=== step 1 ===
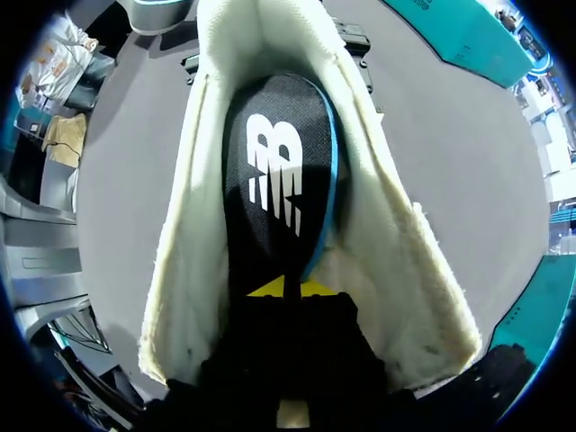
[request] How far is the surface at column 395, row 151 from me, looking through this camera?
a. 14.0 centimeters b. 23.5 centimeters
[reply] a
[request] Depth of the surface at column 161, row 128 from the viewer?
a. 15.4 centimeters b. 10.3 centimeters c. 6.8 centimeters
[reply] a
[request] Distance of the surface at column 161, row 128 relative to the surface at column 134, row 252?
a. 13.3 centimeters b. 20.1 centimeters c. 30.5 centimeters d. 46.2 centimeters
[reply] a
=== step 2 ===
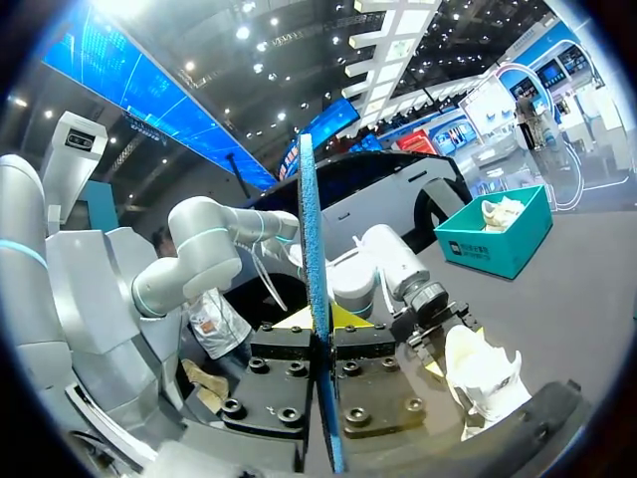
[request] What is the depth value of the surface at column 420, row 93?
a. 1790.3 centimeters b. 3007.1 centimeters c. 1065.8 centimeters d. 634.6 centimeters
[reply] d
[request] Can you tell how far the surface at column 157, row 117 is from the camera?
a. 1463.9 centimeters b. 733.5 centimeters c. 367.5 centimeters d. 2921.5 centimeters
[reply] c
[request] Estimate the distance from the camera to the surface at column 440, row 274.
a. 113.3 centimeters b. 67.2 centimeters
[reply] b
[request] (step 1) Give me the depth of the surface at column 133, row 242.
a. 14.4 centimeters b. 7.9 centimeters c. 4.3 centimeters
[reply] a
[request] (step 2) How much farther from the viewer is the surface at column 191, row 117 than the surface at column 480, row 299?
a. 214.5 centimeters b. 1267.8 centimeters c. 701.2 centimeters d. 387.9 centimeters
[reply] d
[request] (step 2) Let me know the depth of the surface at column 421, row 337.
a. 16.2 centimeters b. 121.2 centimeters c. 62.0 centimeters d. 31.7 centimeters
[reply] d
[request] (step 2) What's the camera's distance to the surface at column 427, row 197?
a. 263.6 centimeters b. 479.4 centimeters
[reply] a
